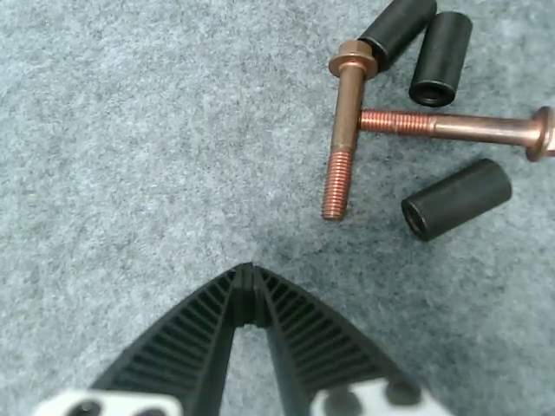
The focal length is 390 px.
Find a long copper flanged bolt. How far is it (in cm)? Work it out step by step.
Location: (355, 64)
Opposite edges: (346, 205), (354, 40)
Span in the image = sqrt((354 - 346)^2 + (205 - 40)^2) = 165 px
Actual span: about 6.8 cm
Depth = focal length * actual span / span in the image = 390 * 6.8 / 165 = 16.1 cm
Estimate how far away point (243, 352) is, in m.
0.15
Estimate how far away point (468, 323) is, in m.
0.14
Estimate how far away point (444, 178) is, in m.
0.16
